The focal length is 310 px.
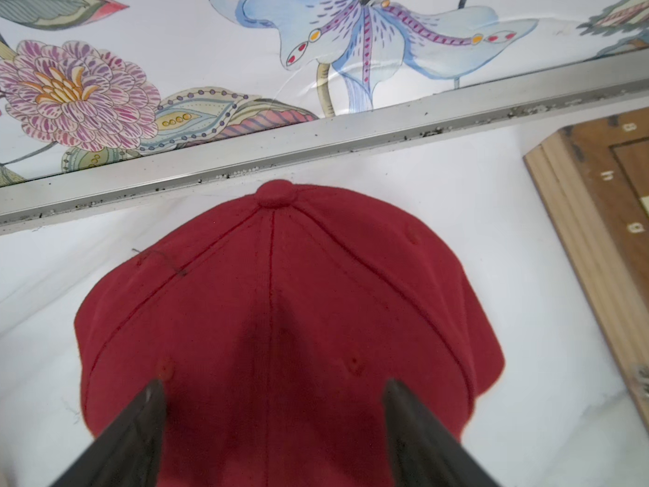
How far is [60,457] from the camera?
0.501ft

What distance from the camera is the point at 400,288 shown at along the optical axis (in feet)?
0.360

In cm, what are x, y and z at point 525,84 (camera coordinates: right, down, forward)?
(13.8, -10.5, 24.0)

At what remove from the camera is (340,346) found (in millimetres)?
104

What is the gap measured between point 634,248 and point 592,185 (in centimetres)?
3.1

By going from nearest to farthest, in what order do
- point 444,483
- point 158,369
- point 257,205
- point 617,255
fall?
point 444,483, point 158,369, point 257,205, point 617,255

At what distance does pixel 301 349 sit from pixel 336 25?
17.1cm

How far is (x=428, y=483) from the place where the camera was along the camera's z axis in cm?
8.0

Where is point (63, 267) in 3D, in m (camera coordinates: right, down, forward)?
(-0.164, 0.014, 0.173)

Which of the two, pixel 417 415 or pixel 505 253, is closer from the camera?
pixel 417 415

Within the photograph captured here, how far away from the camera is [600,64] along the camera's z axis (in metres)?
0.251

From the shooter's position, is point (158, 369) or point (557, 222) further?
point (557, 222)

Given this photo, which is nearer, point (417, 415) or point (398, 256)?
point (417, 415)

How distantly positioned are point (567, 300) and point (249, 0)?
0.738ft

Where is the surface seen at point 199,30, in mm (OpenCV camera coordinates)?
(-68, -108, 154)

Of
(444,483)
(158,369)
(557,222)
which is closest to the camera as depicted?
(444,483)

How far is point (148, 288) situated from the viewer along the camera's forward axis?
0.347 feet

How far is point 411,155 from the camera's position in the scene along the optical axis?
205 mm

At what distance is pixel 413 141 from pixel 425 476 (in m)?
0.178

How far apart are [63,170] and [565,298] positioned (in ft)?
1.101

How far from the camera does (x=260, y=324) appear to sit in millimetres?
101

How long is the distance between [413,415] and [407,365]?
0.076ft

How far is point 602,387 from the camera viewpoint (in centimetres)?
18.6
